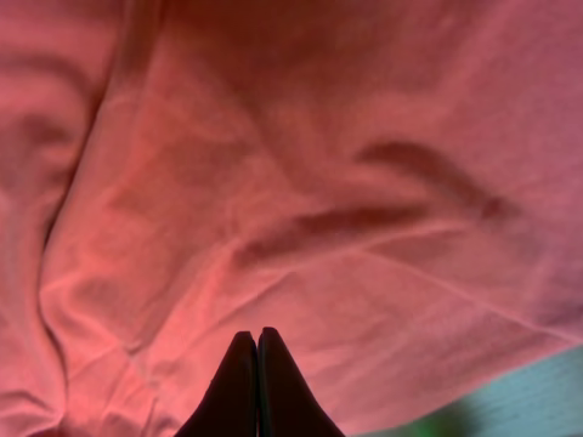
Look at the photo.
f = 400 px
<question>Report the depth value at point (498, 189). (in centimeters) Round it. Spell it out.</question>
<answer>sixteen centimetres</answer>
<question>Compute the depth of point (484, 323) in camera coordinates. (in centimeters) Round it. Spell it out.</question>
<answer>nineteen centimetres</answer>
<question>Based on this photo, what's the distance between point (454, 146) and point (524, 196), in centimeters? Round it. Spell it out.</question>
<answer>four centimetres</answer>
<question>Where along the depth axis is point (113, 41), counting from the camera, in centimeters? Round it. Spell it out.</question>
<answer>thirteen centimetres</answer>
